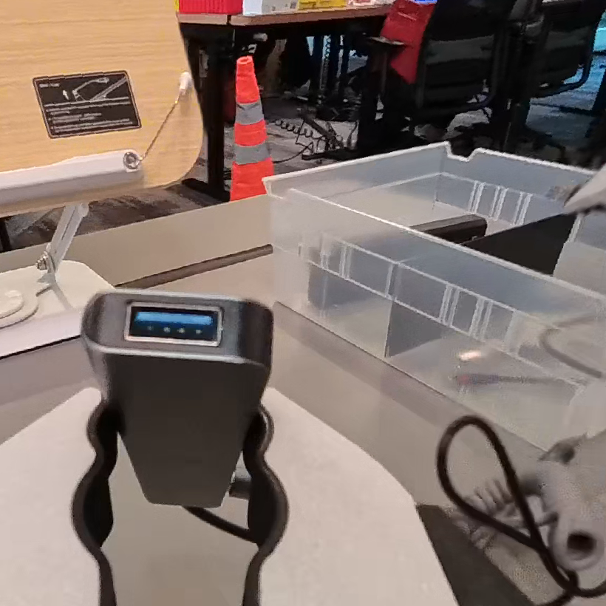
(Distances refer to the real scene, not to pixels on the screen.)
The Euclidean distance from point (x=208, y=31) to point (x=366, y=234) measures two thousand seven hundred seventy-four millimetres.
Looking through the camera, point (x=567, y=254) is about five hundred fifty-six millimetres away.
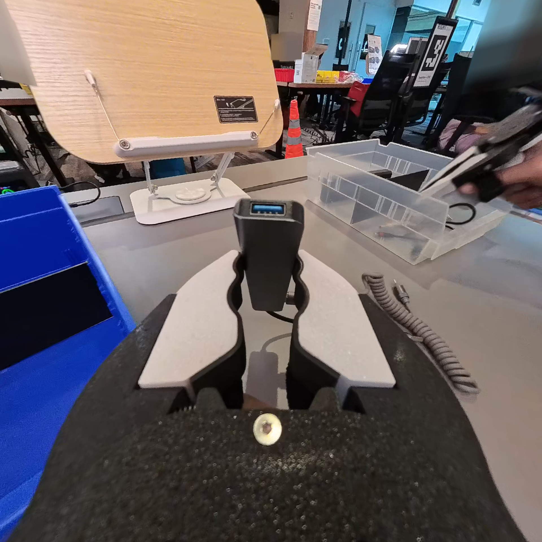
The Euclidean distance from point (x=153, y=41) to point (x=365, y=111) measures two thousand eight hundred fifteen millimetres.
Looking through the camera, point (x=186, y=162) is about two thousand five hundred seventy-four millimetres away.
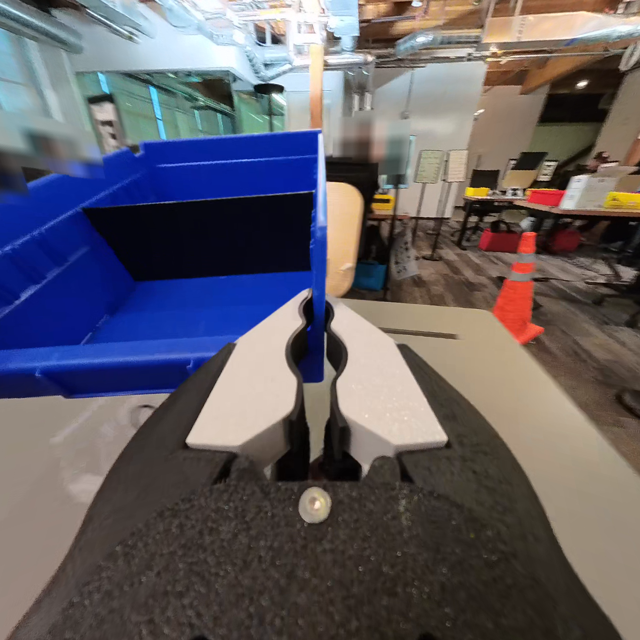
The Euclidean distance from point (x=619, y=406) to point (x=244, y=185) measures one thousand nine hundred seventy-six millimetres.
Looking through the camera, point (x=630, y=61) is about four thousand two hundred sixty-four millimetres away.
